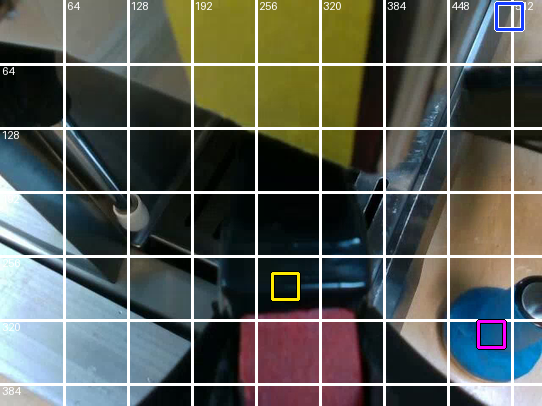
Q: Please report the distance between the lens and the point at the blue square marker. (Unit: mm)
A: Its depth is about 321 millimeters.
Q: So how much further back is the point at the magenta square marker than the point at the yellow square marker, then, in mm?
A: It's 172 millimeters deeper.
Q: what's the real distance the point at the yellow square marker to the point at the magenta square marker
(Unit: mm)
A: About 207 millimeters, straight-line.
